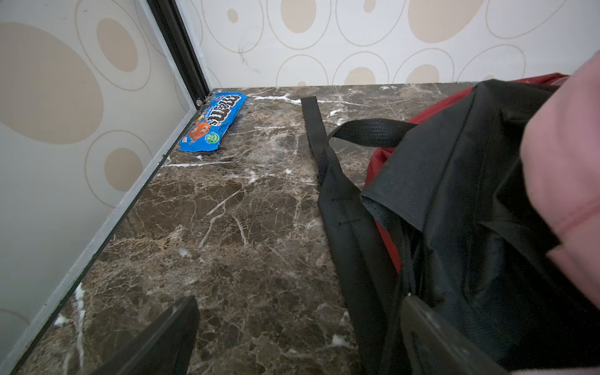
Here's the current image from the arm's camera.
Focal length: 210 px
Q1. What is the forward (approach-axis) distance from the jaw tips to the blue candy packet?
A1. 21.9 cm.

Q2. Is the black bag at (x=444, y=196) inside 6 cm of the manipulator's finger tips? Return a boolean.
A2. False

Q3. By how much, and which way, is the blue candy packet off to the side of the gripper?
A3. Left 12.5 cm.

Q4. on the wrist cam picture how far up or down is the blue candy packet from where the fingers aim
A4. Up 1.9 cm.

